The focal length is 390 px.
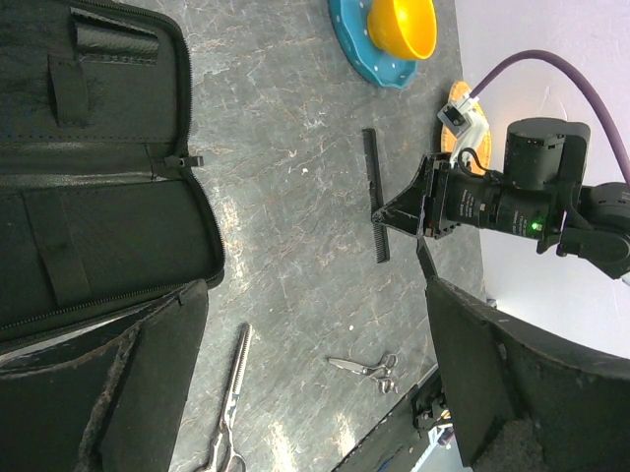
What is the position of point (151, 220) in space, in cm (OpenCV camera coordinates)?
(-12.5, -1.3, 28.5)

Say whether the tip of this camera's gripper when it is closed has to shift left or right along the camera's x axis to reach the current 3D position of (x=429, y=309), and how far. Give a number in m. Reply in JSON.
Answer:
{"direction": "right", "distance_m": 0.043}

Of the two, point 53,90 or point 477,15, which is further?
point 477,15

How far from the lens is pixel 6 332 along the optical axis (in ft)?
0.692

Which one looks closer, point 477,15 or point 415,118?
point 415,118

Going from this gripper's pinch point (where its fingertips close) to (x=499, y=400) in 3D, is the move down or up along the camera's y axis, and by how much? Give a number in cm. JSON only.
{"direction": "down", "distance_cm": 1.9}

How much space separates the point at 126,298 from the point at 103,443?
0.662ft

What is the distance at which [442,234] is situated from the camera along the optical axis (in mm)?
456

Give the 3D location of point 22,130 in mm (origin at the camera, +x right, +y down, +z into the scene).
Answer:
(-181, -65, 232)

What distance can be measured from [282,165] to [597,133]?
62.5cm

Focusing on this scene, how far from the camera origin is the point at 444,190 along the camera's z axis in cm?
42.4

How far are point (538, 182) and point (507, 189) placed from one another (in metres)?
0.032

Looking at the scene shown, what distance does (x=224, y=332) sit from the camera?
34.8cm

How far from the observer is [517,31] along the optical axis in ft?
2.392

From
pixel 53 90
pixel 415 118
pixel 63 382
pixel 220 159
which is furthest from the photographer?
pixel 415 118

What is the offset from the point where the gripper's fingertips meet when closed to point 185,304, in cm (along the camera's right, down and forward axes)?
(-4.2, 0.3, -2.6)

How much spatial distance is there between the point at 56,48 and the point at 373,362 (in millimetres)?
466

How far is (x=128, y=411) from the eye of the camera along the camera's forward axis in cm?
8.8

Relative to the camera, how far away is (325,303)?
44.9cm

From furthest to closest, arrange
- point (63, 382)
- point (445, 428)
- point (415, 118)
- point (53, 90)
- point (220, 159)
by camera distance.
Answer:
point (445, 428), point (415, 118), point (220, 159), point (53, 90), point (63, 382)

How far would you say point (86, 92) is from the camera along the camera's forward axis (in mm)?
251

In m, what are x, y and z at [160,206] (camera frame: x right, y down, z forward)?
(-0.121, -0.024, 0.293)

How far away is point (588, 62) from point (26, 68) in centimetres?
81.6

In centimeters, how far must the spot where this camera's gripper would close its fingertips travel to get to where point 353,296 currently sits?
34.8

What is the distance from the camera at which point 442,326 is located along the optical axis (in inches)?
5.11

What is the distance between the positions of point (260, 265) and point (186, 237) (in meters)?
0.094

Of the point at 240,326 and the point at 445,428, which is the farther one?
the point at 445,428
